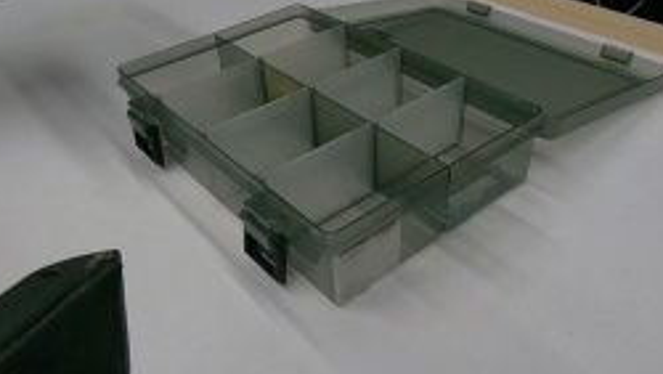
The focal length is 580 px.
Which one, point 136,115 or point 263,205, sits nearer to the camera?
point 263,205

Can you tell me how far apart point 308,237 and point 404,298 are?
0.051 m

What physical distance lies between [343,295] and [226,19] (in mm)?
326

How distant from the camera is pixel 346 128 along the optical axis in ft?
0.953

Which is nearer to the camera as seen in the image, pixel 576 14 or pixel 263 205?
pixel 263 205

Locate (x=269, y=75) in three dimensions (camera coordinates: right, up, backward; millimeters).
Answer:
(-35, 62, -330)

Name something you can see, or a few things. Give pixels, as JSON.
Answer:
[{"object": "box", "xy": [330, 125]}]

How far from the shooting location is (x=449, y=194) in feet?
0.805

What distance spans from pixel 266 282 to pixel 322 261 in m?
0.038

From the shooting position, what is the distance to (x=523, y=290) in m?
0.236

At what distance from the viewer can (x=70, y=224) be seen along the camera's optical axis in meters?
0.294

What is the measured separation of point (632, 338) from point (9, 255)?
0.278 metres

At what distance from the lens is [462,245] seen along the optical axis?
26.0cm

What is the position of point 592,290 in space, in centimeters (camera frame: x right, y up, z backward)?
(10.8, -4.3, -23.3)

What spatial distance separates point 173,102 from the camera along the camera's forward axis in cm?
31.0

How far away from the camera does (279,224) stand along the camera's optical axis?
0.232 meters

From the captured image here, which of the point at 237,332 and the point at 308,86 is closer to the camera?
the point at 237,332

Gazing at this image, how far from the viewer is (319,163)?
0.851 ft
